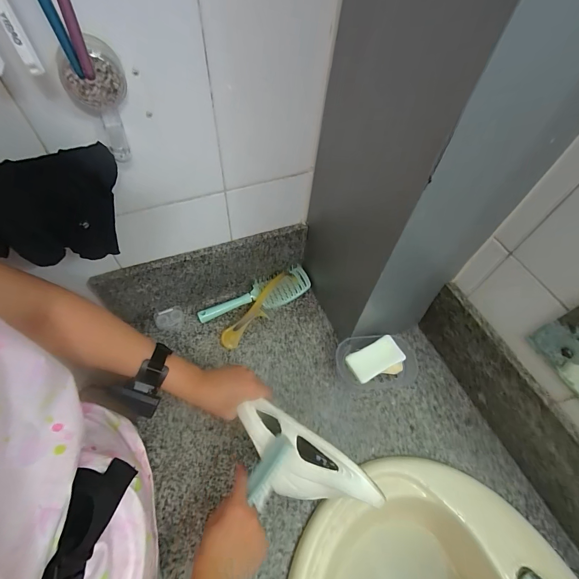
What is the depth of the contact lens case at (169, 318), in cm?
65.8
